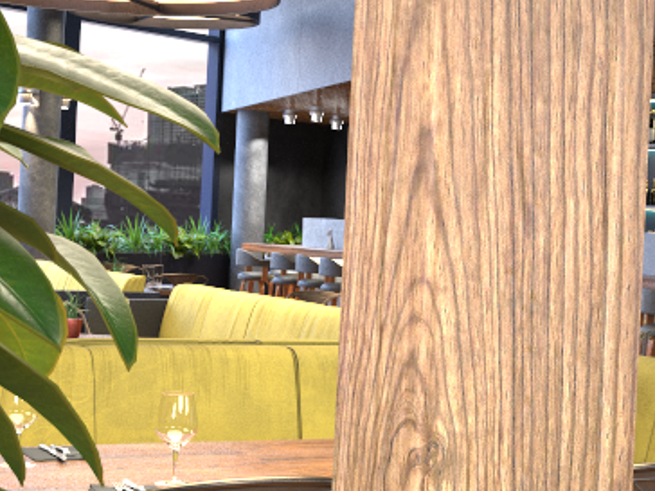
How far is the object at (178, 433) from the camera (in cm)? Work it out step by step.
Opposite edges: (180, 391), (168, 486)
True span ~ 21.6 cm
Apparent span = sqrt((180 - 168)**2 + (486 - 391)**2) = 96 px
Focal length ~ 1600 px
Depth = focal length * true span / apparent span = 1600 * 21.6 / 96 = 360.0 cm
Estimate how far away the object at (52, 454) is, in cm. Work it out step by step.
Opposite edges: (23, 453), (79, 453)
True span ~ 14.0 cm
Apparent span = 79 - 23 = 56 px
Depth = focal length * true span / apparent span = 1600 * 14.0 / 56 = 400.0 cm
